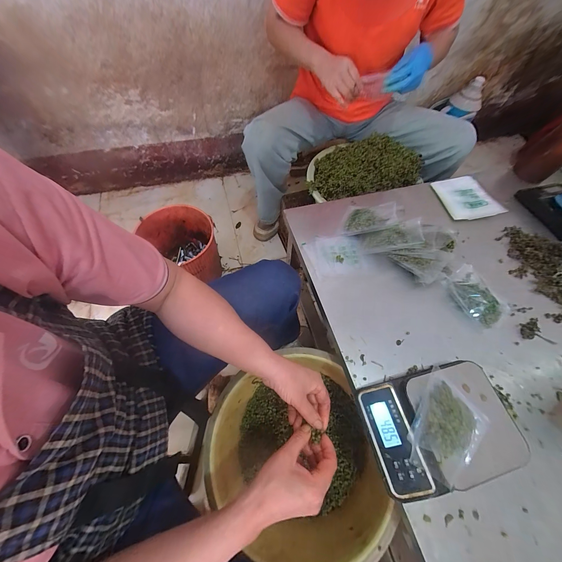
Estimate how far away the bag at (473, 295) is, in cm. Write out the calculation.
Edge pixels: (451, 270), (493, 324)
True size ≈ 14.5 cm
Apparent size = √((493 − 451)² + (324 − 270)²) = 68 px
Focal length ≈ 240 px
Depth = focal length × true size / apparent size = 240 × 14.5 / 68 = 51.2 cm
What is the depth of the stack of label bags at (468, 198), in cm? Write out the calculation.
Edge pixels: (430, 185), (507, 211)
True size ≈ 21.9 cm
Apparent size = √((507 − 430)² + (211 − 185)²) = 81 px
Depth = focal length × true size / apparent size = 240 × 21.9 / 81 = 64.9 cm
